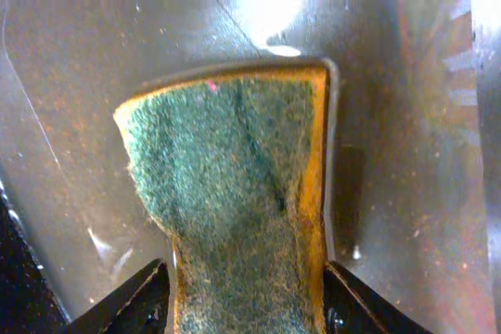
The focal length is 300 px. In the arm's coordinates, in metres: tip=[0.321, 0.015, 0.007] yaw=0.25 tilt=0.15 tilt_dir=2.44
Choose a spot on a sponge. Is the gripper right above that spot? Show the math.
Sponge: at (228, 186)
Where the gripper would land: (242, 276)
Error right in the picture ≈ -0.003 m
Error up in the picture ≈ 0.033 m
Picture right, in the arm's axes = (cos(yaw), sin(yaw)) = (cos(0.25), sin(0.25)) = (0.969, 0.247)
Picture up, in the arm's axes = (-sin(yaw), cos(yaw)) = (-0.247, 0.969)
Move = error right · picture right + error up · picture up = -0.003 · (0.969, 0.247) + 0.033 · (-0.247, 0.969) = (-0.011, 0.031) m
New position = tip + move = (0.321, 0.015) + (-0.011, 0.031) = (0.310, 0.046) m
Length of the move = √((-0.011)² + 0.031²) = 0.033 m
Lined up (within 0.02 m)? 0.033 ≥ 0.02, so no
